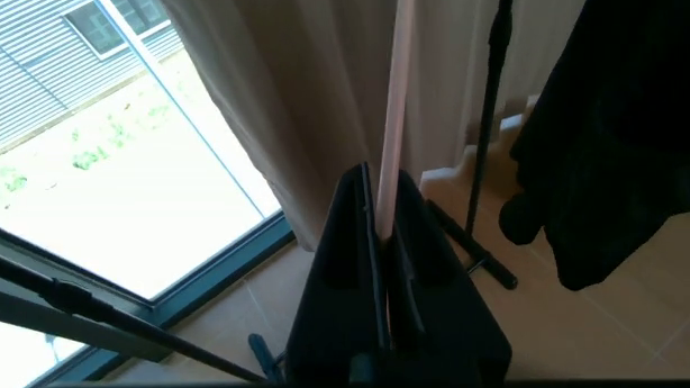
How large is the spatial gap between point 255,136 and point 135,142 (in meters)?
0.392

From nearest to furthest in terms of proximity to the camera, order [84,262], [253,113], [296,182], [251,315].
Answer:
[253,113], [296,182], [84,262], [251,315]

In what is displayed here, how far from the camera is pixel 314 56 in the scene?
0.715 m

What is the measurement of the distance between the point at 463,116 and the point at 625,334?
2.468 feet

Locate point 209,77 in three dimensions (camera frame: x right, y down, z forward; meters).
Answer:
(-0.232, -0.202, 0.632)

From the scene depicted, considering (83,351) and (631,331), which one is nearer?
(631,331)

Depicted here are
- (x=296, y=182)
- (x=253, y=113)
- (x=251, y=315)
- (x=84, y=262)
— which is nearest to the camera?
(x=253, y=113)

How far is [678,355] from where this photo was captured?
93.3 cm

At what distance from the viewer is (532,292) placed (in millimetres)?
1096

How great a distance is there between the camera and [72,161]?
2.856 ft

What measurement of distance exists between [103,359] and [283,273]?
2.151 feet

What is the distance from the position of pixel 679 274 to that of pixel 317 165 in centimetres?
107.3

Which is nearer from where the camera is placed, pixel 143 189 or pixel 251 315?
pixel 143 189

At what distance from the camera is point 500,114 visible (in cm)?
124.0

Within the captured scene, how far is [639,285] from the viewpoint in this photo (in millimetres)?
1043

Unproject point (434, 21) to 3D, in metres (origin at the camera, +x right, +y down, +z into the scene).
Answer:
(0.214, -0.412, 0.873)

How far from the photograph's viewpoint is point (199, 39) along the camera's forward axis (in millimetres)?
580

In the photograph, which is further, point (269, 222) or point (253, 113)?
point (269, 222)

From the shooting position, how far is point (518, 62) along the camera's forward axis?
1125 mm

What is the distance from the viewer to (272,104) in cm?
77.7

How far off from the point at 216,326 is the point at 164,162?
592 millimetres

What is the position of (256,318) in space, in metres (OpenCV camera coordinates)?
(-0.294, 0.417, 1.234)

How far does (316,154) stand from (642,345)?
3.280ft
